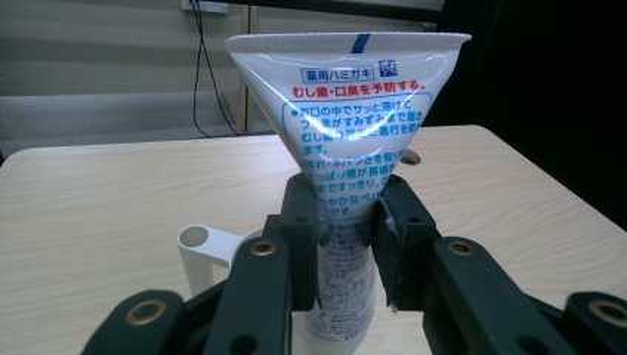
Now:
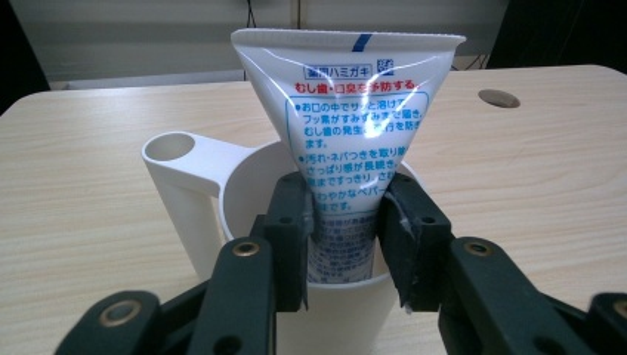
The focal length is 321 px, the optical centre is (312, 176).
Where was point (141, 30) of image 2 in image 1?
[87, 50]
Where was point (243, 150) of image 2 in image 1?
[237, 238]
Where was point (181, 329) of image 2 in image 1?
on the gripper
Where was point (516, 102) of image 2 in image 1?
[418, 160]
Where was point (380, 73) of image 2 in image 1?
moved
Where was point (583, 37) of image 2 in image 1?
[483, 84]
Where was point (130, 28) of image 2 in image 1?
[75, 48]
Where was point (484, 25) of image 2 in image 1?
hidden
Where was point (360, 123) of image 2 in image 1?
moved
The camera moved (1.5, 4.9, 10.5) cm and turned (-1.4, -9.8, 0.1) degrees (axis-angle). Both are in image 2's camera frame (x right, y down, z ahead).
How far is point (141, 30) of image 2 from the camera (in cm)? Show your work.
Match in image 1: (87, 50)
Lens distortion: small
With the camera's turn undone = (87, 50) rotated by (1.4, 9.8, -0.1) degrees = (159, 54)
Disparity in y = 54 - 30 = 24 px
Pixels from centre = 54 - 176 = -122 px
Depth = (focal length * move down - pixels from centre * move ahead) / disparity = (321 * 4.9 - (-122) * 10.5) / 24 = (1572.9 - (-1281)) / 24 = 2853.9 / 24 = 118.9 cm
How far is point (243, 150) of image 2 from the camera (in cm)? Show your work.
Match in image 1: (237, 238)
Lens distortion: small
With the camera's turn undone = (237, 238) rotated by (1.4, 9.8, -0.1) degrees = (294, 229)
Disparity in y = 229 - 150 = 79 px
Pixels from centre = 229 - 176 = 53 px
Depth = (focal length * move down - pixels from centre * move ahead) / disparity = (321 * 4.9 - 53 * 10.5) / 79 = (1572.9 - 556.5) / 79 = 1016.4 / 79 = 12.9 cm
